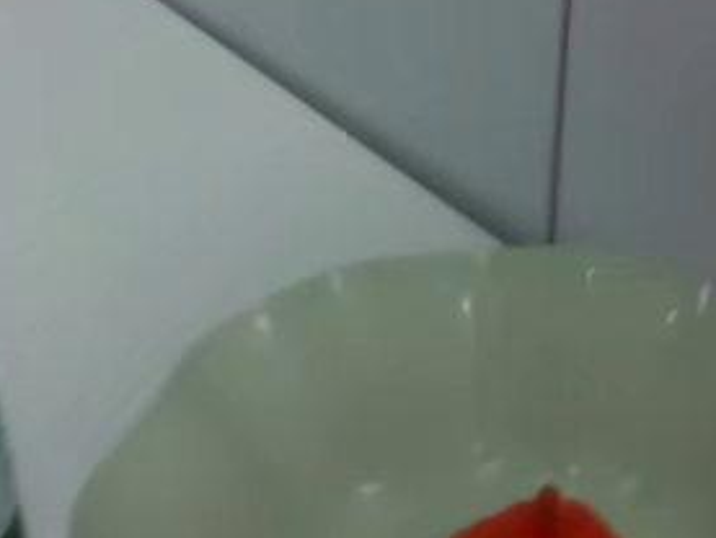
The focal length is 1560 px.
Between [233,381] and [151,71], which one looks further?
[151,71]

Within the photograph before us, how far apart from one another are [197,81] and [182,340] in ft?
0.546

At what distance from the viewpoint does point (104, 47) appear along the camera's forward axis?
671mm

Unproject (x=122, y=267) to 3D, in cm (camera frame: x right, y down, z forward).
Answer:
(-8.2, 0.0, 54.6)

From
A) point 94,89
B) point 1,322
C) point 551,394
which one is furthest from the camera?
point 94,89

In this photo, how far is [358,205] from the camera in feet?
1.882

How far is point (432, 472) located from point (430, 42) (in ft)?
0.557

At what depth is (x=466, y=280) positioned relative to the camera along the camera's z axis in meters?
0.452

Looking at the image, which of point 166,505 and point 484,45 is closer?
point 166,505

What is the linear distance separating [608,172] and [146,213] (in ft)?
0.571

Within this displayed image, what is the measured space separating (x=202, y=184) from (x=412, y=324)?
16.5 cm

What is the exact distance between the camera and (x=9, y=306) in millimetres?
530

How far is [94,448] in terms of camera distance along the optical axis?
1.551ft

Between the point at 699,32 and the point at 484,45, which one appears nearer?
the point at 699,32

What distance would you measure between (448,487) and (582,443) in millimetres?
41

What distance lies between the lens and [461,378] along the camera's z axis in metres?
0.451

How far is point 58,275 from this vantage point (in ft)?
1.780

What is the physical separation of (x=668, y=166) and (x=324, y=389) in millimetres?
128

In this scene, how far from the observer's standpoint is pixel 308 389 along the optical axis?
1.422 feet

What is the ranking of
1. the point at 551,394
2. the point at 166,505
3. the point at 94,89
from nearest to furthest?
the point at 166,505 → the point at 551,394 → the point at 94,89

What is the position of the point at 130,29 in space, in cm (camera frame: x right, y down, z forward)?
(-9.9, -10.4, 68.3)

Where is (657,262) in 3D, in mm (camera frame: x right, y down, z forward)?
(95, -2, 497)

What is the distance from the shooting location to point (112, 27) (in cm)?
68.5
